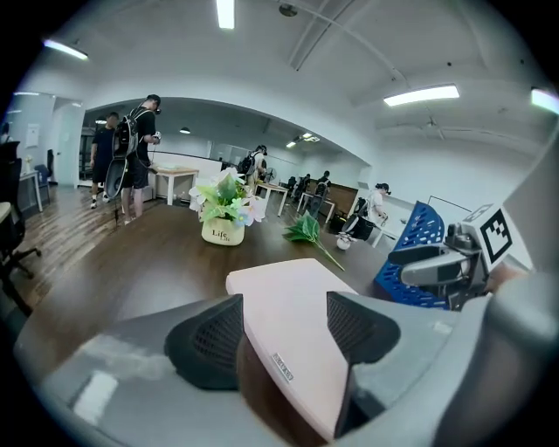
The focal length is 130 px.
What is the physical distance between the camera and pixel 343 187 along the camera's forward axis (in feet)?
12.889

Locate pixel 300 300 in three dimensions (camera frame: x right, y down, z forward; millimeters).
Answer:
(26, 117, 197)

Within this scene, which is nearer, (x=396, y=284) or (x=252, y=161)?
(x=396, y=284)

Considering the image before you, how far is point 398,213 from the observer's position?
91.01 inches

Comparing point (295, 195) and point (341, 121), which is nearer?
point (341, 121)

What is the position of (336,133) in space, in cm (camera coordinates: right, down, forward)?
(113.8, -206.2, 238.3)

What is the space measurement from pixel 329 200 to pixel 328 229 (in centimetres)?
135.9

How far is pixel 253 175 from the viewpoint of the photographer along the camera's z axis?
2.387 m

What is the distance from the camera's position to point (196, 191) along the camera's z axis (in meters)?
0.265

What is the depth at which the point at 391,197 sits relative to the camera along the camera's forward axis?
2481mm

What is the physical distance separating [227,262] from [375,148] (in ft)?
13.253

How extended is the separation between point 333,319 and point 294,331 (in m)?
0.096

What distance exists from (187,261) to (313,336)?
279mm

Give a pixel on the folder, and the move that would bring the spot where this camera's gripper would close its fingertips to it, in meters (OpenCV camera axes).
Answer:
[288, 288], offset (0.000, 0.051, 0.106)

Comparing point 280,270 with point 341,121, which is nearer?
point 280,270

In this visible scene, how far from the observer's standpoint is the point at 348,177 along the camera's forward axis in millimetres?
3757

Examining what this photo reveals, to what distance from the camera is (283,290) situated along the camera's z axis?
0.209 metres

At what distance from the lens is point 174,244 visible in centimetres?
27.6
